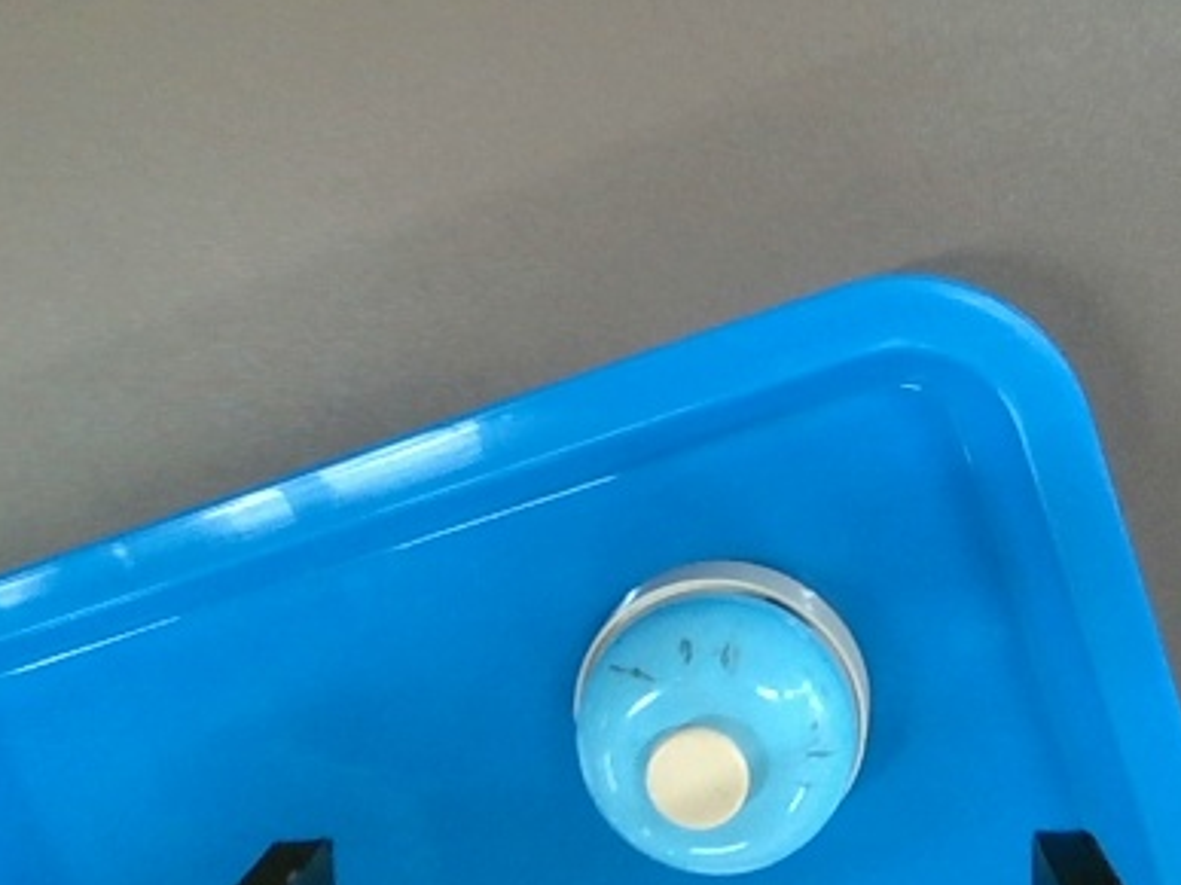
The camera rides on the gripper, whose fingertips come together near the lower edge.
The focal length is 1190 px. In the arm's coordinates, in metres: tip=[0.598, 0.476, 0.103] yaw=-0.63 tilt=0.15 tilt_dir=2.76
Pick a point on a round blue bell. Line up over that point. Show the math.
Round blue bell: pixel (721, 721)
Spot straight below the gripper: (751, 680)
Offset right in the picture ≈ -0.005 m
Offset up in the picture ≈ -0.007 m
Picture right, in the arm's axes = (cos(yaw), sin(yaw)) = (cos(-0.63), sin(-0.63)) = (0.808, -0.589)
Picture up, in the arm's axes = (-sin(yaw), cos(yaw)) = (0.589, 0.808)
Move = offset right · picture right + offset up · picture up = -0.005 · (0.808, -0.589) + (-0.007) · (0.589, 0.808) = (-0.008, -0.003) m
Target = tip + move = (0.598, 0.476) + (-0.008, -0.003) = (0.590, 0.473) m
Distance to move = √((-0.008)² + (-0.003)²) = 0.009 m
Lined up to begin with (within 0.02 m)? 0.009 < 0.02, so yes
